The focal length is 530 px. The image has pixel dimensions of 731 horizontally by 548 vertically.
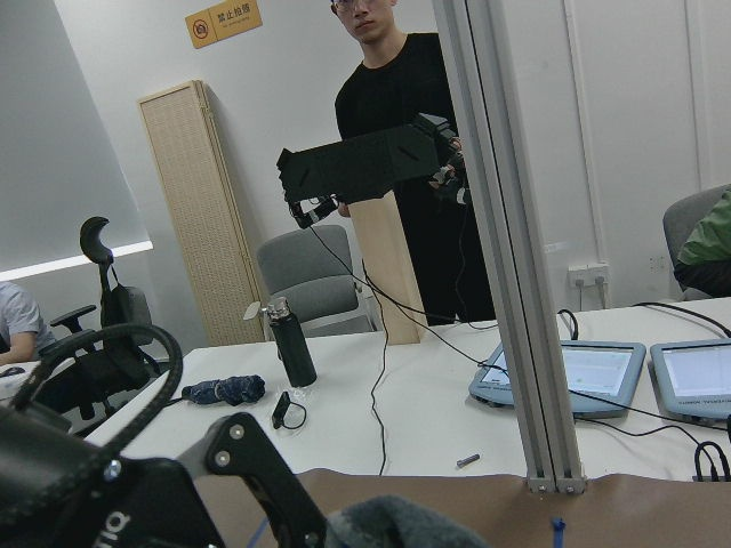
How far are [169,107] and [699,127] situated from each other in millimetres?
2424

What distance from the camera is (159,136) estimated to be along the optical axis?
277.0 centimetres

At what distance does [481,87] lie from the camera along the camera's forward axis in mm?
535

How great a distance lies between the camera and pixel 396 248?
1322mm

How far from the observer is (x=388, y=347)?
4.606ft

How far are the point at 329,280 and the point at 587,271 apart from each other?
3.937ft

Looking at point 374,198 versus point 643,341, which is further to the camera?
point 374,198

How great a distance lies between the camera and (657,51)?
80.85 inches

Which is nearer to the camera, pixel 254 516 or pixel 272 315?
pixel 254 516

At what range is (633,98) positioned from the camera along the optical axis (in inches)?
83.97

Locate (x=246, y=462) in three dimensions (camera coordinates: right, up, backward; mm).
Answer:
(-49, -77, -213)

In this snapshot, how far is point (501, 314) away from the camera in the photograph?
598 mm

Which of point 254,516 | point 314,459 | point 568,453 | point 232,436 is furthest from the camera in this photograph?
point 314,459

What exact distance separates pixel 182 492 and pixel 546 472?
0.57 meters

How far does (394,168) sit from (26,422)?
3.691 feet

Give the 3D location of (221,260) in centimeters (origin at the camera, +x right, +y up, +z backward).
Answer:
(-80.9, 6.4, -293.2)

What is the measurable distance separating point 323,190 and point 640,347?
30.88 inches

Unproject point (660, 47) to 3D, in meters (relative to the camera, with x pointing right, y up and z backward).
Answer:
(1.141, 0.875, -2.044)

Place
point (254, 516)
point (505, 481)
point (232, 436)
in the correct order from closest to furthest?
point (232, 436), point (505, 481), point (254, 516)

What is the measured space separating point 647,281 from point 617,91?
84.3 centimetres

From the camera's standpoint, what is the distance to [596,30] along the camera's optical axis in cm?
208.9

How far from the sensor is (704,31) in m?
1.98
